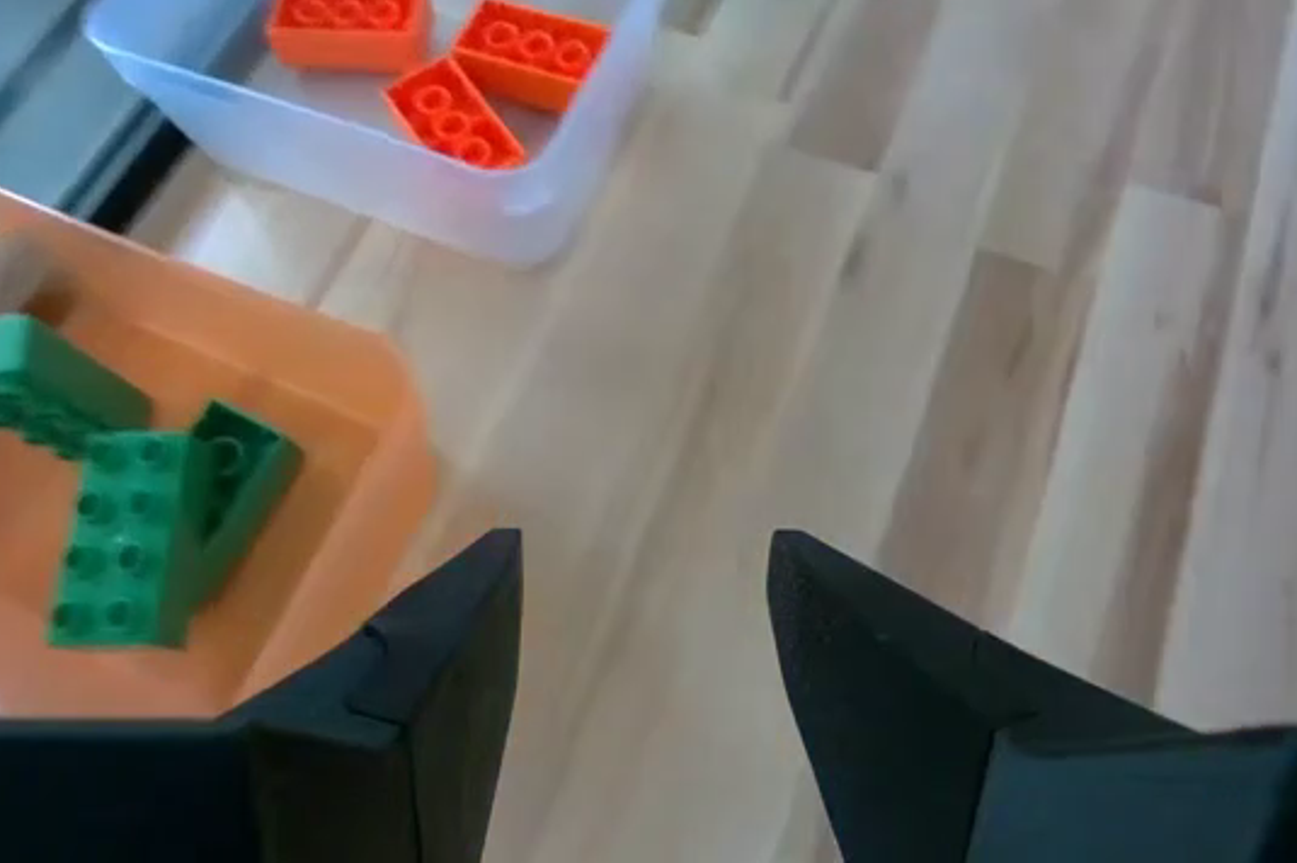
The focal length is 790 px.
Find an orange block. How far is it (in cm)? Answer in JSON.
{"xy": [357, 30], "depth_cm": 32.3}
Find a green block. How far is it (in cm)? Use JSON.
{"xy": [8, 374], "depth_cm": 22.6}
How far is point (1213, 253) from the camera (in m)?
0.281
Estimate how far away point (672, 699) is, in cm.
23.9
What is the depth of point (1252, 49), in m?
0.313
